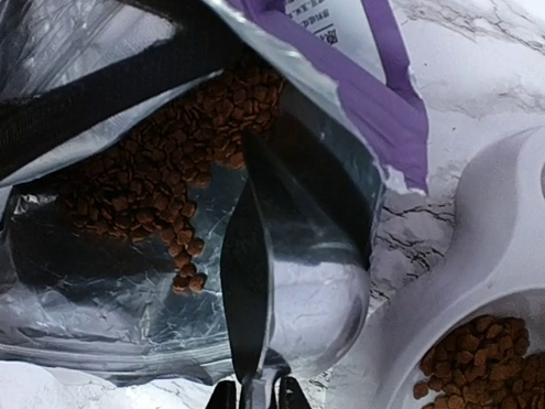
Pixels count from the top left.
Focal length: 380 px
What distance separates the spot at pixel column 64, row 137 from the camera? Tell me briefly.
The depth of the spot at pixel column 64, row 137 is 65 mm.

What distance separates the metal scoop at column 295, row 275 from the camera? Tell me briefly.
The depth of the metal scoop at column 295, row 275 is 89 mm.

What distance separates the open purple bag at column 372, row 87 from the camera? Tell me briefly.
The depth of the open purple bag at column 372, row 87 is 92 mm.

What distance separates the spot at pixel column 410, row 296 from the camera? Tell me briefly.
The depth of the spot at pixel column 410, row 296 is 171 mm.

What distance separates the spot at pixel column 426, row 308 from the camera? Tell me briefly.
The depth of the spot at pixel column 426, row 308 is 141 mm.

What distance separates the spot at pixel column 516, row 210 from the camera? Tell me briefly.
The depth of the spot at pixel column 516, row 210 is 130 mm.

